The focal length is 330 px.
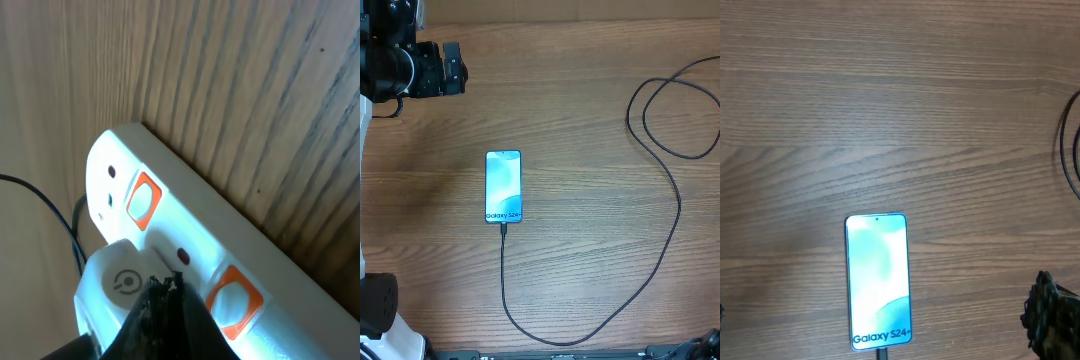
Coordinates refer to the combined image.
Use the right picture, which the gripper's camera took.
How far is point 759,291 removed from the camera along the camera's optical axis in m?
0.353

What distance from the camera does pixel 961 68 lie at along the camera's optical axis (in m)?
0.453

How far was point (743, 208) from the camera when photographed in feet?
1.160

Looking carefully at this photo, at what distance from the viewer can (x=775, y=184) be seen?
366 mm

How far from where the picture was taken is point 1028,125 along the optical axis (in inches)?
18.93

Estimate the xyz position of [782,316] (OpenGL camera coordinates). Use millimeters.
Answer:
(-134, -155, -359)

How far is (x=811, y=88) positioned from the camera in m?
0.386

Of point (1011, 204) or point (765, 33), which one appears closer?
point (765, 33)

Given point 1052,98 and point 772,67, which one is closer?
point 772,67

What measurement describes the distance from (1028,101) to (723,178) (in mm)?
421

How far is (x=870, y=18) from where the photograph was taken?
16.39 inches

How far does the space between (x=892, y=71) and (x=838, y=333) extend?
0.330 metres

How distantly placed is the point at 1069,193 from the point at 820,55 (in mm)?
402

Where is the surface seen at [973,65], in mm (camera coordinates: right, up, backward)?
(101, 159, -459)

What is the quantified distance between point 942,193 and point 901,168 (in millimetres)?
64

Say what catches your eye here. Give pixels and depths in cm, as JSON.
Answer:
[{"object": "phone", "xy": [873, 299], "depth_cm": 38.6}]

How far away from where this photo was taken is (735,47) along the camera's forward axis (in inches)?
14.26

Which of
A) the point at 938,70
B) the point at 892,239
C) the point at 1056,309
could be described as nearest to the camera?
the point at 1056,309
